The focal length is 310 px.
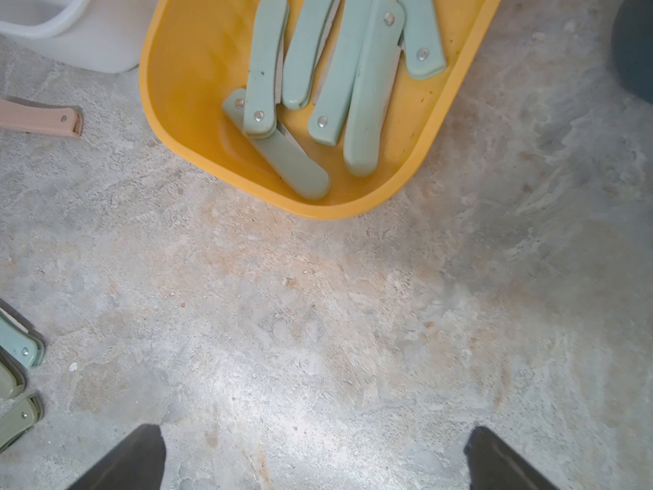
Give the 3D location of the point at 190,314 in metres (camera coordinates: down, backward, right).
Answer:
(0.050, -0.237, -0.106)

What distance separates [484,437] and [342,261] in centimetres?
13.9

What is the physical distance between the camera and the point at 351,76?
20.6 cm

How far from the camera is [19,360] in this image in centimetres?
26.0

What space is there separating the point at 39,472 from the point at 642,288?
46.4 cm

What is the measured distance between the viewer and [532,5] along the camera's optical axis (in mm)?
202

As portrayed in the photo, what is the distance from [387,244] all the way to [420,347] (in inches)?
2.55

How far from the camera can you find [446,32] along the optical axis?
0.21 metres

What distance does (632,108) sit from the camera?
0.615ft

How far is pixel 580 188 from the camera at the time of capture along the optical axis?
0.19 metres

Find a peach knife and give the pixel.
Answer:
(34, 119)

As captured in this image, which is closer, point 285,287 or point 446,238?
point 446,238

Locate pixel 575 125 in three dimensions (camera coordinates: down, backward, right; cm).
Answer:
(-6.4, -19.3, 14.4)

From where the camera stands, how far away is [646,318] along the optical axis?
179 mm

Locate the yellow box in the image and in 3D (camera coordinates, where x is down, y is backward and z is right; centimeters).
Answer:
(167, 85), at (-8.8, -18.6, -9.5)

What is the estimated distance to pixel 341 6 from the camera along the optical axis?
0.714 feet

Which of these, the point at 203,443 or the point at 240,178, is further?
the point at 203,443

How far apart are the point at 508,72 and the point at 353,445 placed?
0.24 metres

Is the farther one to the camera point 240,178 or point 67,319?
point 67,319
